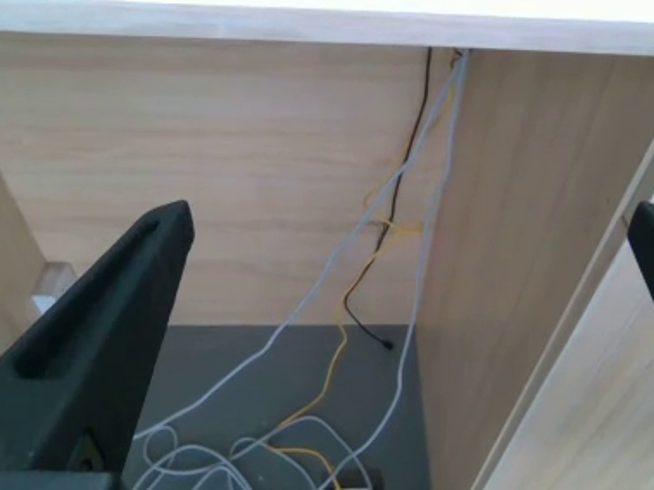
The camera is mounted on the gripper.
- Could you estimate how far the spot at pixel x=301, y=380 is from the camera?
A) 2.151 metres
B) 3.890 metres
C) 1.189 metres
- C
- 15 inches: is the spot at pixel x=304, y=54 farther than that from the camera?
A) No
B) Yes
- B
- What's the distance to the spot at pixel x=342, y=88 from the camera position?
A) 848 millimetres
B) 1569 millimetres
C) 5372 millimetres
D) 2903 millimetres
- A
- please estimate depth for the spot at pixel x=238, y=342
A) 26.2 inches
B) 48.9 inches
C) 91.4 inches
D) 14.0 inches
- B
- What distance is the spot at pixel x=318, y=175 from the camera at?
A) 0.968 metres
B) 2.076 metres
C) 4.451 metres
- A
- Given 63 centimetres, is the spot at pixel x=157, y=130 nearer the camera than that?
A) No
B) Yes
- A
